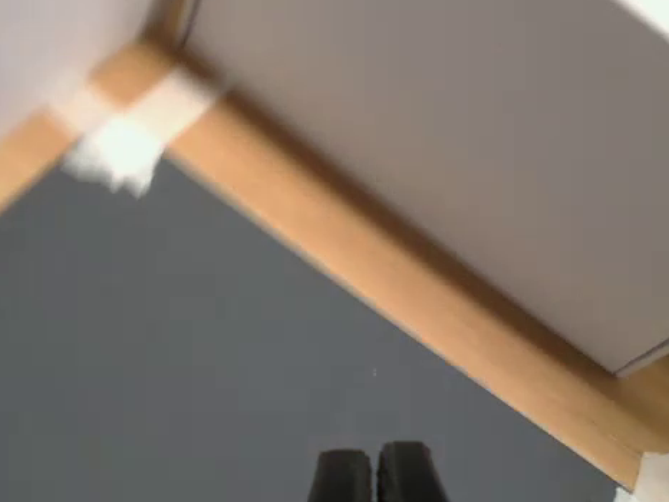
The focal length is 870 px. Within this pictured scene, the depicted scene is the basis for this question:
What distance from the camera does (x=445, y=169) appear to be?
498mm

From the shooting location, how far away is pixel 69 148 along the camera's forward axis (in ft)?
1.555

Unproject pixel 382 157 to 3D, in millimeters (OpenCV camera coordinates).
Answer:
(28, -56, 516)

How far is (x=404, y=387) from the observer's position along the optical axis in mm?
470

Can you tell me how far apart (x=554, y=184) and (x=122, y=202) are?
231 millimetres

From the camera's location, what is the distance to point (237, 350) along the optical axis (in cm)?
44.6

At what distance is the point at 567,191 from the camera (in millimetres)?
465

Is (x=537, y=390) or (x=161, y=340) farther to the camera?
(x=537, y=390)

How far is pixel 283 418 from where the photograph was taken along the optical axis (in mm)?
435

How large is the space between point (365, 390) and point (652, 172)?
0.182m

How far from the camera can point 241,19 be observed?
1.662 feet

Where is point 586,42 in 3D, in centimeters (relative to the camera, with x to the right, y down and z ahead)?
(11.6, -9.6, 40.9)

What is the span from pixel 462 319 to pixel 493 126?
0.116 metres

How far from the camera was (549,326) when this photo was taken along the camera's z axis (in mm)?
531

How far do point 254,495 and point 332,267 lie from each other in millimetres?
142

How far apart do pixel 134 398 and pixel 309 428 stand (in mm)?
88

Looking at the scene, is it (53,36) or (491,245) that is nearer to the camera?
(53,36)

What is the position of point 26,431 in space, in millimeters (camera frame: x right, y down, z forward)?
(-137, 80, 388)

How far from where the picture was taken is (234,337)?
44.9 cm

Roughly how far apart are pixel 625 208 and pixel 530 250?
6.5 cm
